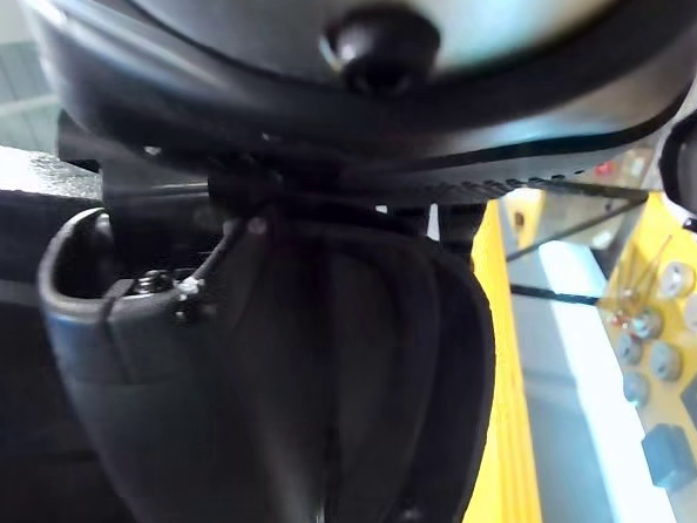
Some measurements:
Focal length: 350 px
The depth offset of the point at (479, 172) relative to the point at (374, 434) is -26 mm.
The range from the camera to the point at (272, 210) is 70 mm.
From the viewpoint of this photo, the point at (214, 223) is 67 mm away.
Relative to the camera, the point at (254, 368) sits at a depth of 60 mm.
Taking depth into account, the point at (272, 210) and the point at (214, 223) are 11 mm apart.
